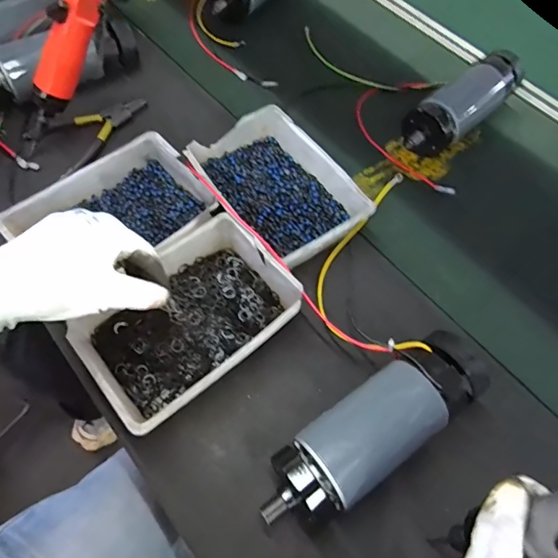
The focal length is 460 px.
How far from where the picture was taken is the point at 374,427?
1.290 feet

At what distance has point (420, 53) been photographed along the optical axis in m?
0.941

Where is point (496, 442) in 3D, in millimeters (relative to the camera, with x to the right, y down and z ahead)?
(194, 146, 412)

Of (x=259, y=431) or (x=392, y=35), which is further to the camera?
(x=392, y=35)

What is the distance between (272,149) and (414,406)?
38.0 cm

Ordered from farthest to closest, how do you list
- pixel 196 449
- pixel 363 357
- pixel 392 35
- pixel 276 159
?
pixel 392 35, pixel 276 159, pixel 363 357, pixel 196 449

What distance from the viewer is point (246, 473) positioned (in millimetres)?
423

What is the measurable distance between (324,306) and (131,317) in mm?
206

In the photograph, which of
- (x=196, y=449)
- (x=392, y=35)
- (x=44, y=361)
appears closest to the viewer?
(x=196, y=449)

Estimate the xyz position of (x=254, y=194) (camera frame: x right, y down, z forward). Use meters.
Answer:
(-0.031, -0.106, 0.579)

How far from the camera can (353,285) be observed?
0.533 meters

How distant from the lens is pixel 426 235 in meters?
0.600

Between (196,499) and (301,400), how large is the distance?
0.426 ft

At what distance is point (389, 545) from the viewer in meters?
0.406

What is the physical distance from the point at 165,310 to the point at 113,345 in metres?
0.060

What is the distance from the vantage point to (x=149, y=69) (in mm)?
707

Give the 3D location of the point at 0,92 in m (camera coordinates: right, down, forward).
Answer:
(-0.380, -0.254, 0.629)

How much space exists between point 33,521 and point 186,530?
10.44 inches

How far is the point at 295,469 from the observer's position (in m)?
0.379

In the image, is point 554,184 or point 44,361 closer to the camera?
point 554,184

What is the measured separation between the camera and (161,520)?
526 millimetres

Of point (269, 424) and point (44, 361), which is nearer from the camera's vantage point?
point (269, 424)

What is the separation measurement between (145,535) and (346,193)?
1.478 feet
